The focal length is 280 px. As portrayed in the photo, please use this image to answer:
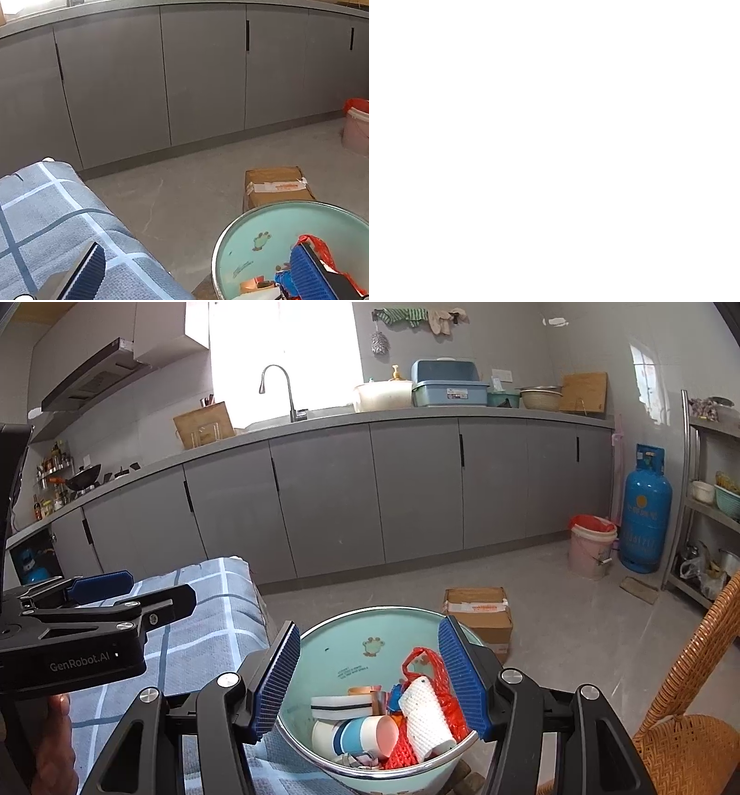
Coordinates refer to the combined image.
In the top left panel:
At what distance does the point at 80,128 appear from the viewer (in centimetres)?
112.5

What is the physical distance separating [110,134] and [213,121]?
0.500 metres

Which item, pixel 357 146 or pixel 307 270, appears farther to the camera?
pixel 357 146

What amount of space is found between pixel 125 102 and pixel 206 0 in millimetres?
552

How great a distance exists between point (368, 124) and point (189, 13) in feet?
3.307

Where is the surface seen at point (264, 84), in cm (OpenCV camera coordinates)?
(40.5, -34.0, 136.7)

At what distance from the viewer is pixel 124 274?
25.8 cm

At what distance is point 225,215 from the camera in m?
1.034

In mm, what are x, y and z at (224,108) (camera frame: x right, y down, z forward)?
(193, -200, 1353)

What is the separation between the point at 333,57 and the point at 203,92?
87.1 cm

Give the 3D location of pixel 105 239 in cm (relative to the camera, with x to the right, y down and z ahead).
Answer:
(-9.2, 10.1, 30.1)

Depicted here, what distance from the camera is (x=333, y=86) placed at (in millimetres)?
1558

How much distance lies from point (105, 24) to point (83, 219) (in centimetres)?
87.6

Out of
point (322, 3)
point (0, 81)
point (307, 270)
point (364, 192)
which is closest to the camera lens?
point (307, 270)

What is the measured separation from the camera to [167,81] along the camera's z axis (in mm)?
1182

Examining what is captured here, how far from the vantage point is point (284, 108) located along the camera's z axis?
1492 mm

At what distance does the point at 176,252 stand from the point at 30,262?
0.685m

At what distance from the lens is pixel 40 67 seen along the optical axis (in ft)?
3.117

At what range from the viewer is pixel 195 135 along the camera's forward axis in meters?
1.359

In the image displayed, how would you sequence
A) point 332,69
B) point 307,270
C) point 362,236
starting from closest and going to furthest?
1. point 307,270
2. point 362,236
3. point 332,69

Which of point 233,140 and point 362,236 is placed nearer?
point 362,236

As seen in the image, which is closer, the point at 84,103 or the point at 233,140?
the point at 84,103

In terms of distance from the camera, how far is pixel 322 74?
4.854 ft
